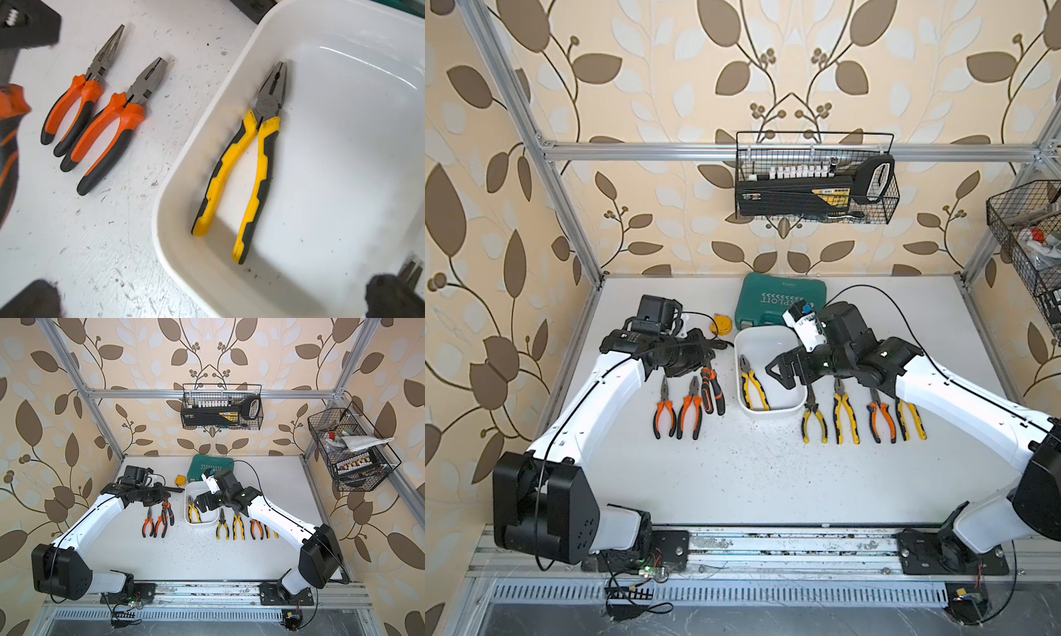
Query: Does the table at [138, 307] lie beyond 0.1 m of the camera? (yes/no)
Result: yes
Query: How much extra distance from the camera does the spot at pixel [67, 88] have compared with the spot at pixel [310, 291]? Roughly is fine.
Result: 0.12 m
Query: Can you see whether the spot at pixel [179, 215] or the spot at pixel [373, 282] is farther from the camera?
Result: the spot at pixel [179, 215]
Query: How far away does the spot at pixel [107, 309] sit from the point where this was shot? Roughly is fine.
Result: 0.32 m
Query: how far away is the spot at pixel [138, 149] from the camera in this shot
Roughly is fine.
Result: 0.35 m
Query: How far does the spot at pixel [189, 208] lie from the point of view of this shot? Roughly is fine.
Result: 0.30 m
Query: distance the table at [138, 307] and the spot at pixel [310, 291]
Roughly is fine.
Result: 0.16 m
